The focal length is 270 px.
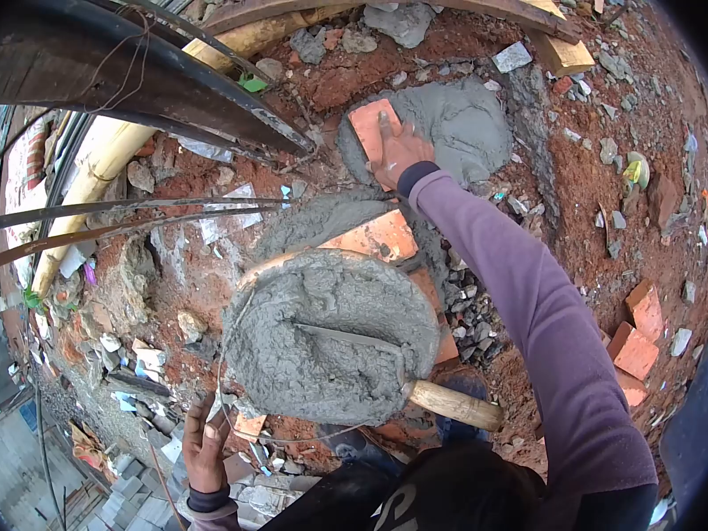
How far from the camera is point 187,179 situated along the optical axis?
52.7 cm

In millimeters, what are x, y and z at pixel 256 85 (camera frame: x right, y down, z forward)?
(-153, -294, 351)

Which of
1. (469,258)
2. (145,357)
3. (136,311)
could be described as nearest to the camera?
(469,258)

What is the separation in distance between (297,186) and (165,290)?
20.06 inches

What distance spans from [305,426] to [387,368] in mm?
478

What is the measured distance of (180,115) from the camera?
0.132 m

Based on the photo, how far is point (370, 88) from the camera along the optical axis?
0.458 metres

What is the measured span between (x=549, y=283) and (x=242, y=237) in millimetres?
595

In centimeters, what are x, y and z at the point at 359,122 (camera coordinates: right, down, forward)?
(1.2, -25.3, 43.4)

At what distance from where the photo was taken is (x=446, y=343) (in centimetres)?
45.4

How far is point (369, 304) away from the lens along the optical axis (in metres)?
0.300

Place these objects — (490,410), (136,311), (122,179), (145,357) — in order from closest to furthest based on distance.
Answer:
(490,410) < (122,179) < (136,311) < (145,357)

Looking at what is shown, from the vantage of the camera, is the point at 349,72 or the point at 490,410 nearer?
the point at 490,410

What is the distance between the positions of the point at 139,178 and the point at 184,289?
33.9cm

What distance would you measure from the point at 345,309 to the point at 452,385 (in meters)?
0.263

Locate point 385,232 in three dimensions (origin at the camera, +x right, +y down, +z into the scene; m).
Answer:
(0.048, -0.051, 0.418)

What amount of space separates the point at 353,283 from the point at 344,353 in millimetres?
107

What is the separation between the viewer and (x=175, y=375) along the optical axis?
703 mm

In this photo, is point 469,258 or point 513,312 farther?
point 469,258

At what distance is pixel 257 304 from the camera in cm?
30.3

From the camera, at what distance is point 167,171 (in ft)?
1.505

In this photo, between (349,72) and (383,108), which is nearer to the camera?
(349,72)

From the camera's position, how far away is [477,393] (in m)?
0.418
